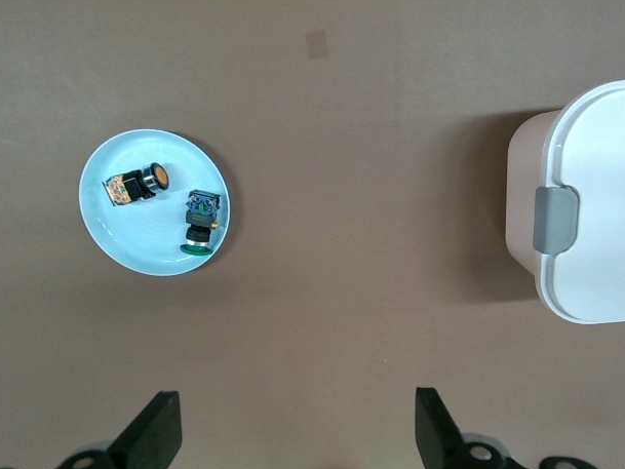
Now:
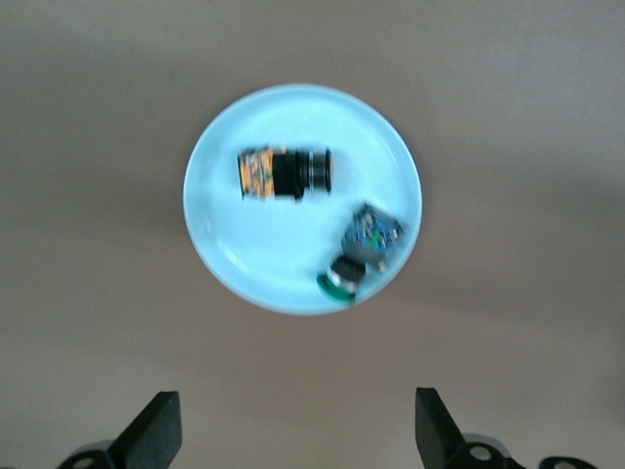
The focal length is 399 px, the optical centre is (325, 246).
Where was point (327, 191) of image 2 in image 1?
[162, 188]
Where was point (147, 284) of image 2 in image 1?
[82, 286]
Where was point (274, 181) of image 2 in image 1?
[128, 191]
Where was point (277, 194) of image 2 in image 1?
[132, 199]
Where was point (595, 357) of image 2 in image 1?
[401, 255]
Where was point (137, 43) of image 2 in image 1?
[34, 137]
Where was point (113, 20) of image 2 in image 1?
[18, 128]
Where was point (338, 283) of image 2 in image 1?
[193, 245]
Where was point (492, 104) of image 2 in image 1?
[244, 109]
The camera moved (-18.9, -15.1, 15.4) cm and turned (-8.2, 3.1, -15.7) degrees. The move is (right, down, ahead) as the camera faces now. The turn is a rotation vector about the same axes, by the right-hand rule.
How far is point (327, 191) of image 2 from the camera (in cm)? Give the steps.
Same point in image 1: (162, 188)
Lens distortion: small
Corrected for the turn = (162, 188) rotated by (8.2, -3.1, 15.7) degrees = (161, 78)
Disparity in x = 161 - 327 = -166 px
Pixels from centre = 161 - 325 = -164 px
Depth = (focal length * move right - pixels from centre * move ahead) / disparity = (399 * (-18.9) - (-164) * 15.4) / (-166) = (-7541.1 - (-2525.6)) / (-166) = -5015.5 / (-166) = 30.2 cm
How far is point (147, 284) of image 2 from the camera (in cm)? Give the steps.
Same point in image 1: (82, 286)
Lens distortion: small
Corrected for the turn = (82, 286) rotated by (8.2, -3.1, 15.7) degrees = (56, 157)
Disparity in y = 157 - 284 = -127 px
Pixels from centre = 157 - 246 = -89 px
Depth = (focal length * move down - pixels from centre * move ahead) / disparity = (399 * (-15.1) - (-89) * 15.4) / (-127) = (-6024.9 - (-1370.6)) / (-127) = -4654.3 / (-127) = 36.6 cm
